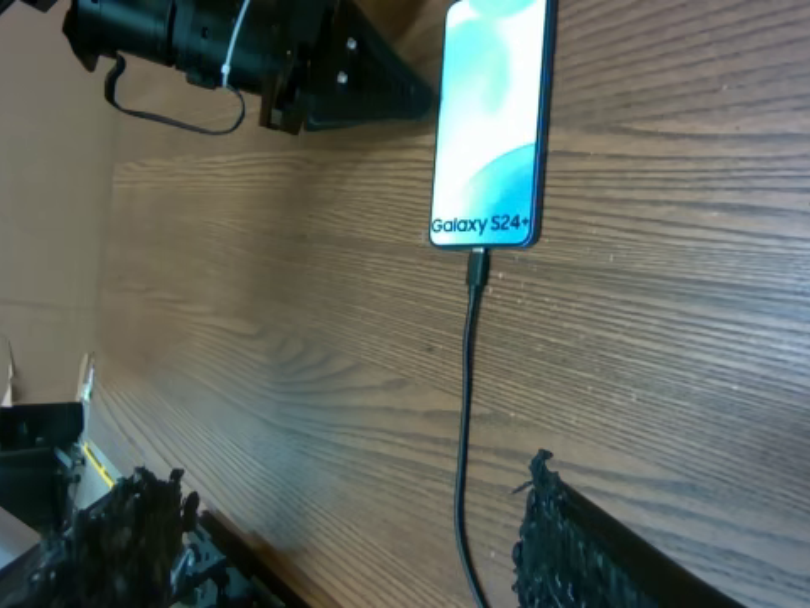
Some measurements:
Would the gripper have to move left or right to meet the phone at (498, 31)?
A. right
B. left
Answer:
A
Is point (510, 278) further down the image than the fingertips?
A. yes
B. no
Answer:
B
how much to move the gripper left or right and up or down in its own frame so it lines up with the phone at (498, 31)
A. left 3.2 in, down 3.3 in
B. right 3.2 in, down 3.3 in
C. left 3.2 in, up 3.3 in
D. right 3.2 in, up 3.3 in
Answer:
D
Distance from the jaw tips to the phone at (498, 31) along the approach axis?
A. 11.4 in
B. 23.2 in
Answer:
A
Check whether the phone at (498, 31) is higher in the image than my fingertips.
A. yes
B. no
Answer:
A
